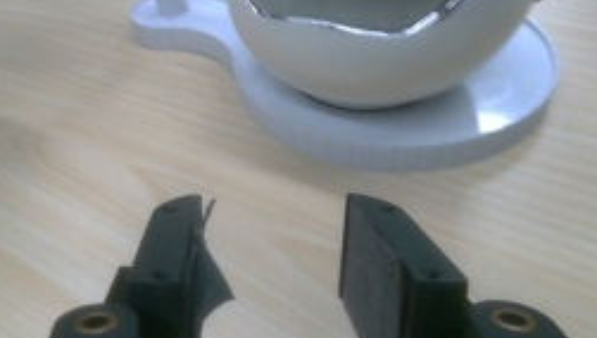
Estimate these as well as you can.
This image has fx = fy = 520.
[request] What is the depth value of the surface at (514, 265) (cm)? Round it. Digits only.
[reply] 21
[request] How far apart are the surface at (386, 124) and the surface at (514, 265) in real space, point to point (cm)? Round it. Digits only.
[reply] 8
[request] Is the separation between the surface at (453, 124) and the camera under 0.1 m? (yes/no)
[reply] no
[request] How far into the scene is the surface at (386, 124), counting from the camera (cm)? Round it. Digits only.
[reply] 25
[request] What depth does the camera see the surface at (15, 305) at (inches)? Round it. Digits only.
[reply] 8
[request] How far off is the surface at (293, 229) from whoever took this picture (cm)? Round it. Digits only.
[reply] 22
